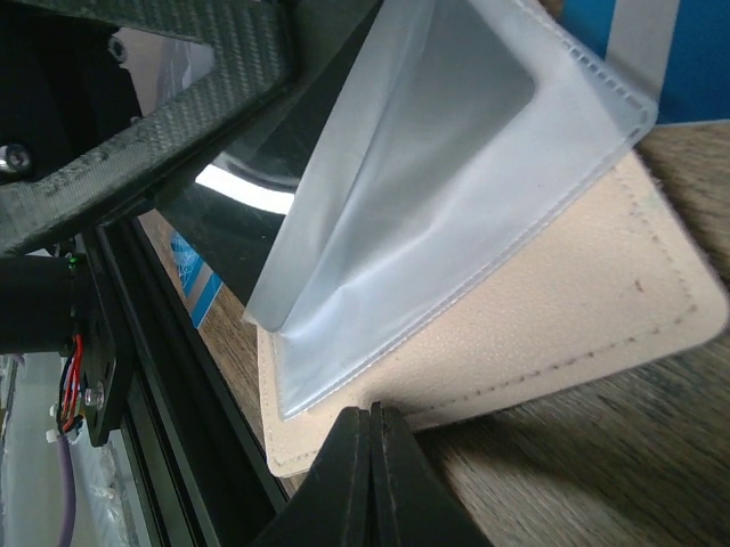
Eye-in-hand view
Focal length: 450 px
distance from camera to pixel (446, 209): 9 centimeters
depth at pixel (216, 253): 12 centimeters
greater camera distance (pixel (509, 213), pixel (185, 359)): pixel (185, 359)
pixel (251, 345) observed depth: 15 centimeters
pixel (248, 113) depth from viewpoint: 10 centimeters
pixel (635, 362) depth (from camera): 6 centimeters
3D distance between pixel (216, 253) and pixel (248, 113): 4 centimeters
